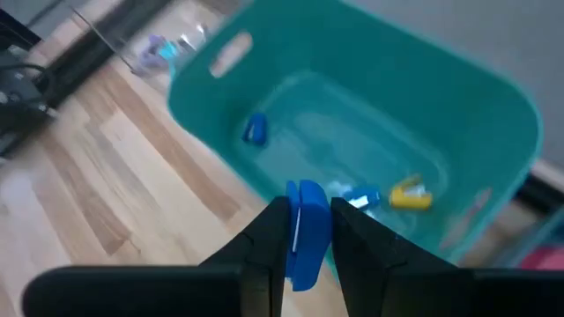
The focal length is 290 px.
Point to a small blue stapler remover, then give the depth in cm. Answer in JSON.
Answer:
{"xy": [303, 233], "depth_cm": 9.7}

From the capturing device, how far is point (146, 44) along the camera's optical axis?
0.48 meters

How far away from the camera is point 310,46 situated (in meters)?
0.34

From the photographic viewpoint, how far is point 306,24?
0.31 metres

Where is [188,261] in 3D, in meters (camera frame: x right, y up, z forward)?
(-0.112, -0.118, 0.331)

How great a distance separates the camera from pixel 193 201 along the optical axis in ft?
1.18

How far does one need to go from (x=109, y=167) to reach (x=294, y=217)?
0.40 meters

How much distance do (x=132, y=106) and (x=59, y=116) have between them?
0.14 metres

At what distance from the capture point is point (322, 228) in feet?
0.32

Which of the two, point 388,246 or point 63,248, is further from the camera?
point 63,248

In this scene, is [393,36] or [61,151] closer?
[393,36]

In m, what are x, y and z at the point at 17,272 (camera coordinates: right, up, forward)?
(-0.356, -0.149, 0.379)

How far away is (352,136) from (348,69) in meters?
0.08

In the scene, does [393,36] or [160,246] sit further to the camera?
[160,246]

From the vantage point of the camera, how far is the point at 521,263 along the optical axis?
240 millimetres

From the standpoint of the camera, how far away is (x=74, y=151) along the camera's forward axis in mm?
434

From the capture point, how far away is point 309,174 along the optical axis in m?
0.33

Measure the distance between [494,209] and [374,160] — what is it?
153 millimetres
